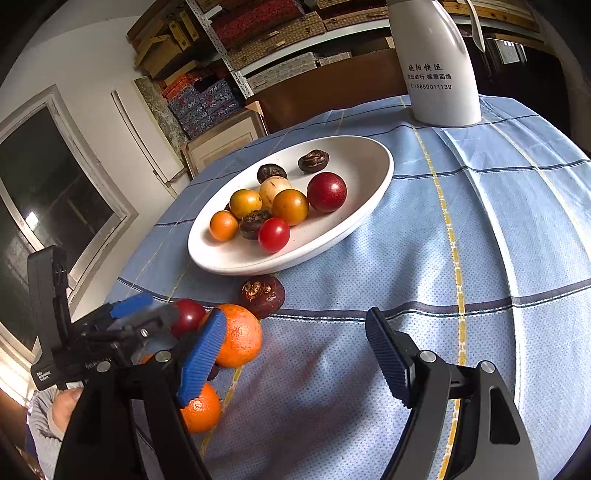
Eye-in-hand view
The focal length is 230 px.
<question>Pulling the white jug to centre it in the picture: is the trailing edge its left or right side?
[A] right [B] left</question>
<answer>A</answer>
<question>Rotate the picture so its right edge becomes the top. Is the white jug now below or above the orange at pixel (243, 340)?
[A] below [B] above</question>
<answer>B</answer>
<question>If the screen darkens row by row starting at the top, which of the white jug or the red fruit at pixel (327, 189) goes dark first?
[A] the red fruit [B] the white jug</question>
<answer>B</answer>
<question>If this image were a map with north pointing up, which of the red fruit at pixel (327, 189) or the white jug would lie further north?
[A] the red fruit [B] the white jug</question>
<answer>B</answer>
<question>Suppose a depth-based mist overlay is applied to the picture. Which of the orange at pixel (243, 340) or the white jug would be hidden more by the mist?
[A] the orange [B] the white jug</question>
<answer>B</answer>
